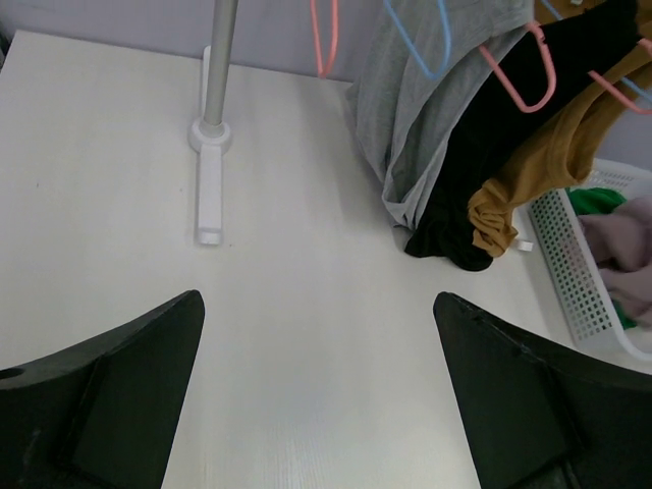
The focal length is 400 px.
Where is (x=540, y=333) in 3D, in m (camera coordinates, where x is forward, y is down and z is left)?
(0.605, 0.131, -0.327)

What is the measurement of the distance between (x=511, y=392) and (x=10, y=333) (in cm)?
49.6

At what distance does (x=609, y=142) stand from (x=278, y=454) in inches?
39.19

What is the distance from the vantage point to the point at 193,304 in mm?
134

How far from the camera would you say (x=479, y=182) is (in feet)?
1.758

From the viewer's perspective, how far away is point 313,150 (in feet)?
2.128

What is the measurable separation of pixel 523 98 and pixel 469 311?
16.59 inches

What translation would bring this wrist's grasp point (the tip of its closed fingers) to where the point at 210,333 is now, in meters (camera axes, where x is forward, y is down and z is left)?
(0.319, 0.082, 0.136)

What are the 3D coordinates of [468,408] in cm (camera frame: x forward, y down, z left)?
(11.8, 4.8, -4.2)

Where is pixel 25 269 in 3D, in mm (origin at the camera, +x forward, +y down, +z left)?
(443, 24, 341)

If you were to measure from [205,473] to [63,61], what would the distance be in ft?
1.999

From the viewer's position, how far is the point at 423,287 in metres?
0.584

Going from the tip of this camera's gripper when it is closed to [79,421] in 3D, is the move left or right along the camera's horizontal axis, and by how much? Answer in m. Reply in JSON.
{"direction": "left", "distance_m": 0.044}

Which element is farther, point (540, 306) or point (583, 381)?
point (540, 306)

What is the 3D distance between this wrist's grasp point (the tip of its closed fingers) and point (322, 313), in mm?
377

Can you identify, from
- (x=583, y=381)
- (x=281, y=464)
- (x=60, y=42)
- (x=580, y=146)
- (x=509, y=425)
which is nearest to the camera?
(x=583, y=381)

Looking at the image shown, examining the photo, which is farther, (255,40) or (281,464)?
(255,40)

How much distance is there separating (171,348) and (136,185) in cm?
47.9

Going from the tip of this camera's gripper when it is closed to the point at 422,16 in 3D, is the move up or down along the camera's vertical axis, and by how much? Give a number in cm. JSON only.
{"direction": "up", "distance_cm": 26.8}

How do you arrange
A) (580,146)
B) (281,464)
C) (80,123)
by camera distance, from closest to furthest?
(281,464) < (580,146) < (80,123)

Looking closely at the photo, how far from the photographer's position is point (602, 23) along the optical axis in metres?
0.354

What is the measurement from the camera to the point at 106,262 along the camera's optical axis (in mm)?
472

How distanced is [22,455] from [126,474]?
0.115ft

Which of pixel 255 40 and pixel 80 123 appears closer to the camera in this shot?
pixel 80 123

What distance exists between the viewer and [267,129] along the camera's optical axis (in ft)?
2.109

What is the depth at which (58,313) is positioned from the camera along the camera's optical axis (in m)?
0.432

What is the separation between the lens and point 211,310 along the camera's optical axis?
481 millimetres
